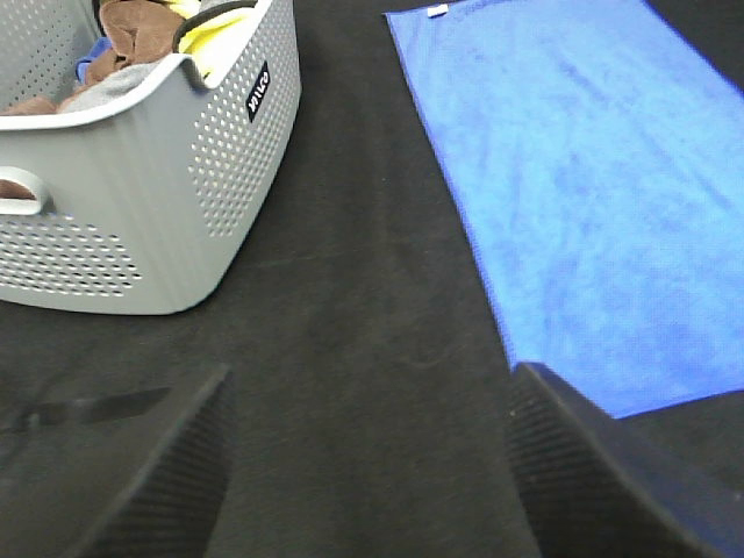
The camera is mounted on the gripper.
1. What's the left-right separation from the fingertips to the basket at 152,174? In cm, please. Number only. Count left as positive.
+13
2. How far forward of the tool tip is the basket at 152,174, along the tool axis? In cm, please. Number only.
24
